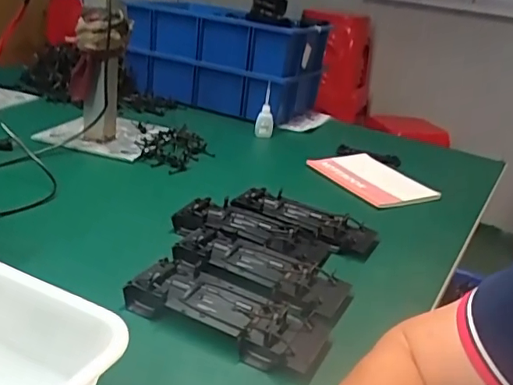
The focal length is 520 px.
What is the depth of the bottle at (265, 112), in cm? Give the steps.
Edge pixels: (269, 80), (262, 138)
Real size ≈ 11.8 cm
Apparent size = √((269 − 262)² + (138 − 80)²) = 58 px
Distance = focal length × real size ÷ apparent size = 520 × 11.8 ÷ 58 = 105.8 cm
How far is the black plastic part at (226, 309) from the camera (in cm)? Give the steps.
Edge pixels: (137, 276), (316, 357)
Real size ≈ 19.2 cm
Apparent size = √((316 − 137)² + (357 − 276)²) = 196 px
Distance = focal length × real size ÷ apparent size = 520 × 19.2 ÷ 196 = 50.9 cm
